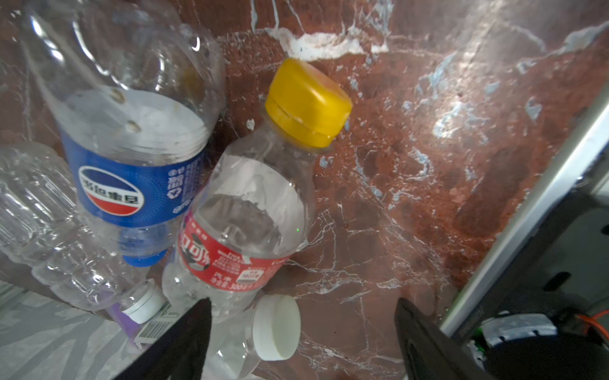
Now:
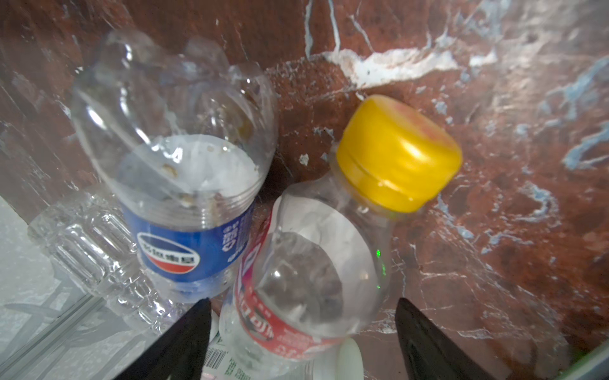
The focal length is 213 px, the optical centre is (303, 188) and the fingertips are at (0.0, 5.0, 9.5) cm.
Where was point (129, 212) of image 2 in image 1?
[72, 142]
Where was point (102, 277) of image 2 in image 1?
[28, 240]
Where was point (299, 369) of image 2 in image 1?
[239, 321]
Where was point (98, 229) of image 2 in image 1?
[27, 189]
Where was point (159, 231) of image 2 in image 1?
[102, 164]
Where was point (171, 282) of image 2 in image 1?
[113, 228]
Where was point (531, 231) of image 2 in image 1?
[418, 189]
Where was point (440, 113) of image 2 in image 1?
[353, 89]
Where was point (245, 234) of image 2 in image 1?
[191, 188]
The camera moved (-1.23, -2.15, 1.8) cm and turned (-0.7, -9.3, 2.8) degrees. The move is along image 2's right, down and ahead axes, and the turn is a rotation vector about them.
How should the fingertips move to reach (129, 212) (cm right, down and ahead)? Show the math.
Same point in image 1: (72, 142)
Lens distortion: small, but non-square pixels can throw off triangulation
Estimated depth ≈ 7.7 cm
Right of the camera = (x − centre x) × depth ÷ focal length = (129 − 303) × 7.7 ÷ 213 = -6.3 cm
Down from the camera = (y − centre y) × depth ÷ focal length = (212 − 188) × 7.7 ÷ 213 = 0.9 cm
Offset = (right, down, depth) − fingertips = (-6.3, 0.9, 7.7) − (0.0, 5.0, 9.5) = (-6.3, -4.1, -1.8) cm
Would the fingertips close on that exact spot? no
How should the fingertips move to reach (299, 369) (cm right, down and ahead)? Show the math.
Same point in image 1: (239, 321)
Lens distortion: small
Corrected for the turn = (239, 321) rotated by (0.7, 9.3, -2.8) degrees = (282, 315)
Shift in y = 315 − 369 = -54 px
Pixels from centre = 315 − 188 = 127 px
Depth = (focal length × move down − pixels from centre × move ahead) ÷ shift = (213 × (-2.15) − 127 × 1.8) ÷ (-54) = (-457.95 − 228.6) ÷ (-54) = -686.55 ÷ (-54) = 12.7 cm
Right of the camera ≈ -0.2 cm
Down from the camera ≈ 10.1 cm
Offset = (right, down, depth) − fingertips = (-0.2, 10.1, 12.7) − (0.0, 5.0, 9.5) = (-0.2, 5.1, 3.2) cm
Would the fingertips close on that exact spot? no
